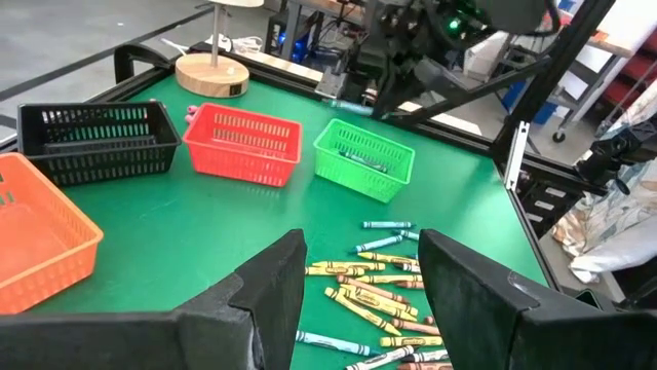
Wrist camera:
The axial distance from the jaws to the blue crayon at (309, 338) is 15 cm.
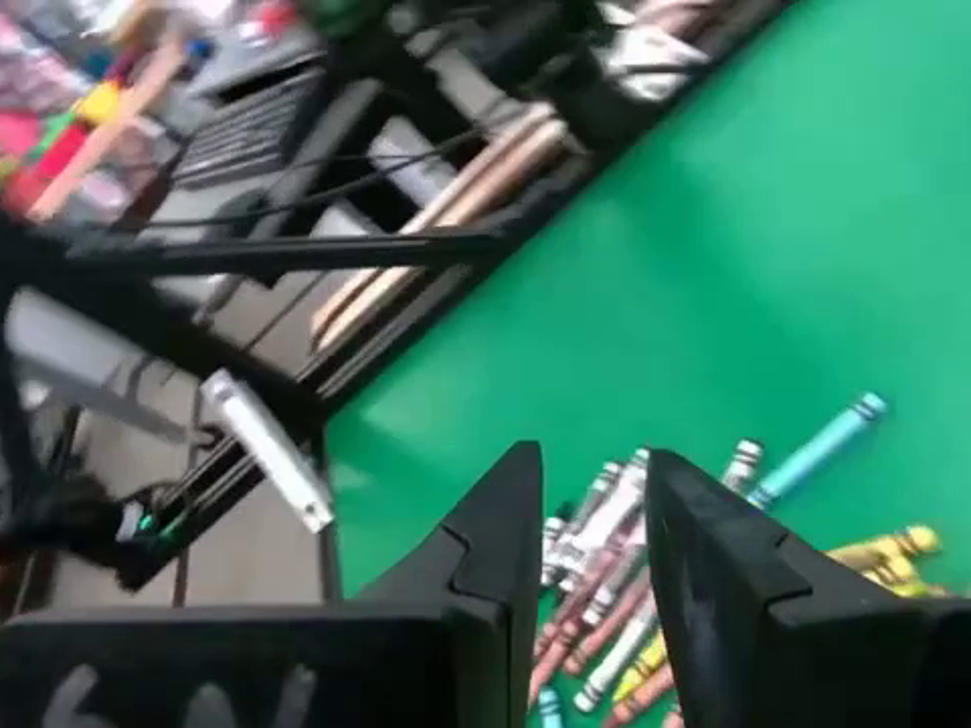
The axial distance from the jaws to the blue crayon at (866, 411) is 18 cm.
